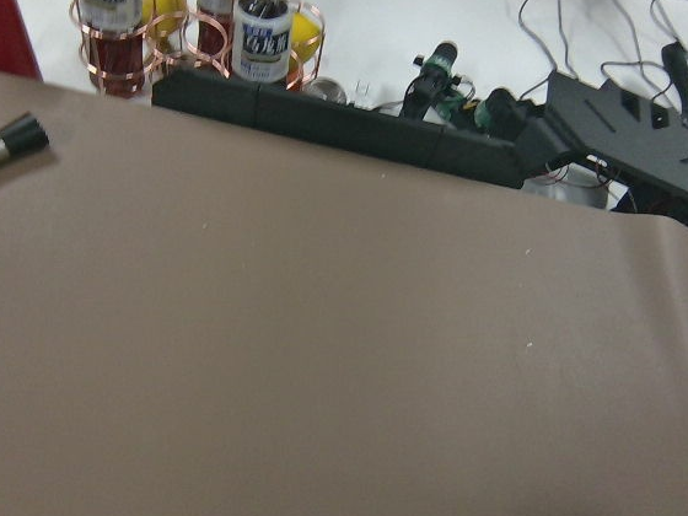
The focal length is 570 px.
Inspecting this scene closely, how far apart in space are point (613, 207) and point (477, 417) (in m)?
0.362

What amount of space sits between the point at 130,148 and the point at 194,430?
27.3 centimetres

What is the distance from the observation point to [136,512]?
15.14 inches

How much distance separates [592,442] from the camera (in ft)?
1.549

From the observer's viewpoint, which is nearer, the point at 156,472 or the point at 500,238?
the point at 156,472

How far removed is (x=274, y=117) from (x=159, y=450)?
32.8 cm

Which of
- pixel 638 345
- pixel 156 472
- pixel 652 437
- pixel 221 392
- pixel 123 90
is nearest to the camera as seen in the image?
pixel 156 472

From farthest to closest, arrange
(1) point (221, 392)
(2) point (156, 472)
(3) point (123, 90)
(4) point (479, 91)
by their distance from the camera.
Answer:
(4) point (479, 91) > (3) point (123, 90) > (1) point (221, 392) > (2) point (156, 472)

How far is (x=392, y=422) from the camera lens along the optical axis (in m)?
0.449

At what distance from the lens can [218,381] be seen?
439 millimetres

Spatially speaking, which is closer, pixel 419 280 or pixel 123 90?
pixel 419 280

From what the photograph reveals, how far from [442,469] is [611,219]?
332 millimetres

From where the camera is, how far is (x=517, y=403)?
1.566 ft

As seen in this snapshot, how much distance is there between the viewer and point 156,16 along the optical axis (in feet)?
2.119

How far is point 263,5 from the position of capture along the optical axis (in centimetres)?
55.6

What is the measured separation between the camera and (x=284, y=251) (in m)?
0.509

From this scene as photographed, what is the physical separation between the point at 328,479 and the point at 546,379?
8.18 inches

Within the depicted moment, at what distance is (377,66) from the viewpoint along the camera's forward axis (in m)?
0.815

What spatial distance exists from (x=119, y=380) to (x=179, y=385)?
4.4 centimetres

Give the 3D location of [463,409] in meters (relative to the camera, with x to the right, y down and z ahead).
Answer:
(0.097, 0.123, 0.466)

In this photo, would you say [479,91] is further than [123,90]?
Yes

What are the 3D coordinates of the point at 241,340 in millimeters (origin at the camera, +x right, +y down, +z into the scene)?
(-82, 67, 459)

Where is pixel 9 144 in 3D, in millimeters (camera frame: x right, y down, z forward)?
(-289, -98, 490)
